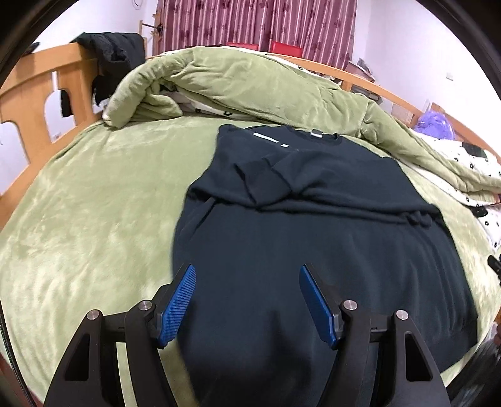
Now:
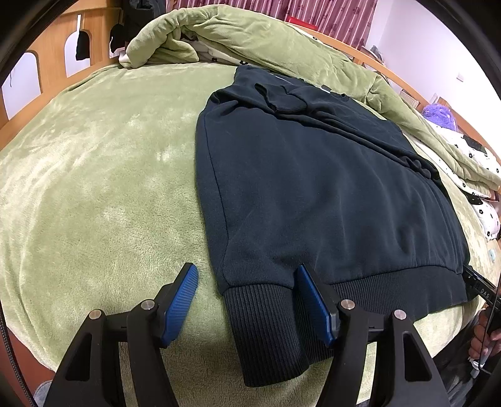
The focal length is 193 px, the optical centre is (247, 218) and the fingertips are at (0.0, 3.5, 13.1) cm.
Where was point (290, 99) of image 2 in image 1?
[271, 182]
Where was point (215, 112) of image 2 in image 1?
[190, 227]
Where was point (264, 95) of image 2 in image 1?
[244, 181]
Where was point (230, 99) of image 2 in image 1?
[207, 197]
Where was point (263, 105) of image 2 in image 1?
[242, 200]
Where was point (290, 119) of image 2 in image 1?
[274, 211]
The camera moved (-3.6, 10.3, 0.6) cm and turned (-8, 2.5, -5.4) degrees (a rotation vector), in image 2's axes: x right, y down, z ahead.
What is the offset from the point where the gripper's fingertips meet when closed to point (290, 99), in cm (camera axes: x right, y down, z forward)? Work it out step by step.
Same point in image 1: (271, 182)
Lens distortion: too large to triangulate
Depth ≈ 25.9 cm
Right of the camera ≈ 6.8 cm
Down from the camera ≈ -18.9 cm
Offset = (right, down, depth) − fingertips = (6.8, -18.9, 25.9) − (0.0, 3.5, 13.1) = (6.8, -22.4, 12.8) cm
Is that point where the fingertips would close? no
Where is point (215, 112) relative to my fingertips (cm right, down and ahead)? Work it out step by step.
Same point in image 1: (190, 227)
Lens distortion: too large to triangulate
Depth ≈ 20.8 cm
Right of the camera ≈ -3.9 cm
Down from the camera ≈ -12.8 cm
Offset = (right, down, depth) − fingertips = (-3.9, -12.8, 20.8) − (0.0, 3.5, 13.1) = (-3.9, -16.3, 7.7) cm
Is that point where the fingertips would close? no
